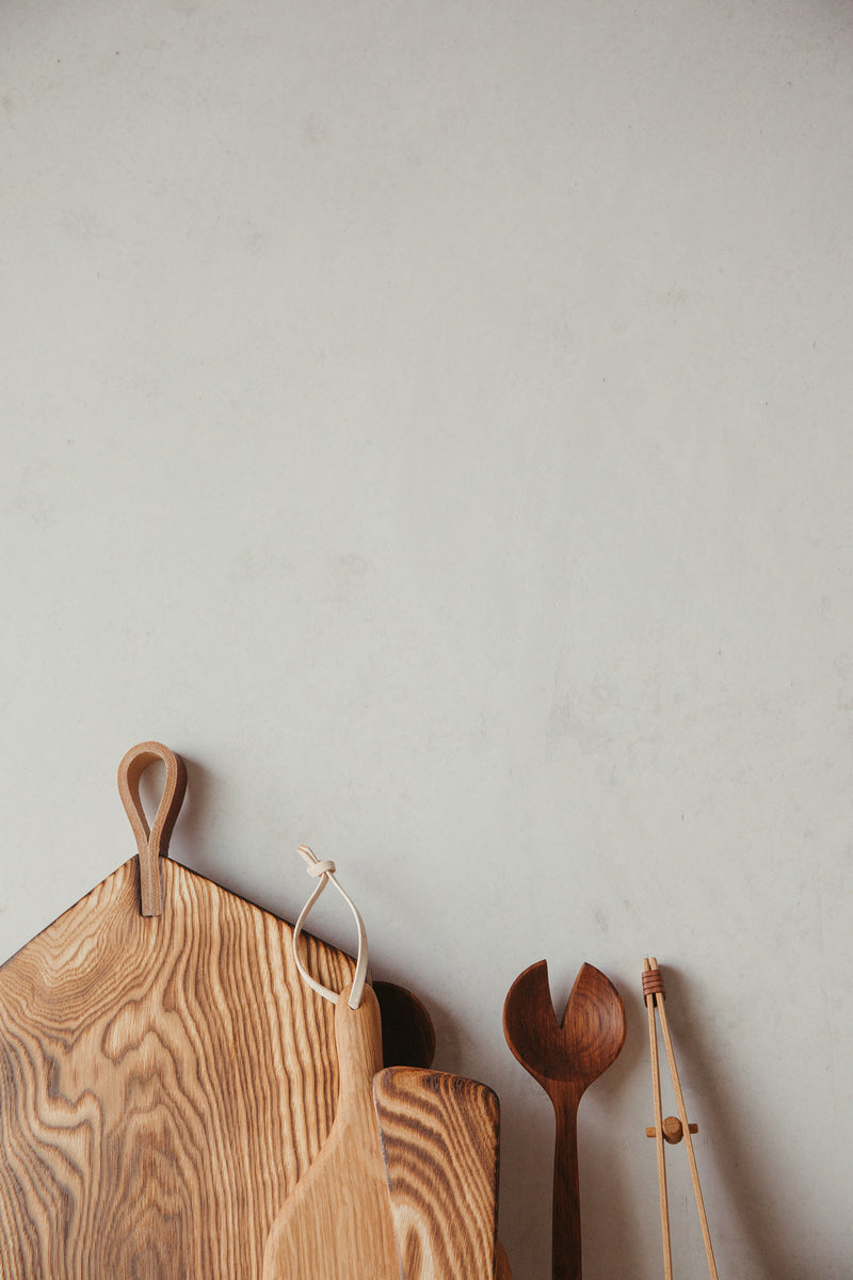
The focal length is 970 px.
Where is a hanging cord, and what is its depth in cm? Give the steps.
Position in the image: (360, 961)
Edges: (306, 845), (351, 1007)
Apparent span = sqrt((351 - 306)^2 + (1007 - 845)^2) = 168 px
Real span: about 9.6 cm
Distance from the camera = focal length * real span / apparent span = 970 * 9.6 / 168 = 55.4 cm
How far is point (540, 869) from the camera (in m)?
0.598
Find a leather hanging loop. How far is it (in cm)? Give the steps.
Position in the image: (162, 817)
Edges: (151, 914), (153, 742)
Apparent span = sqrt((153 - 151)^2 + (914 - 742)^2) = 172 px
Real span: about 10.6 cm
Distance from the camera = focal length * real span / apparent span = 970 * 10.6 / 172 = 59.8 cm
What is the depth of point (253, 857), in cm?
61.4
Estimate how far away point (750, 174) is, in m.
0.649
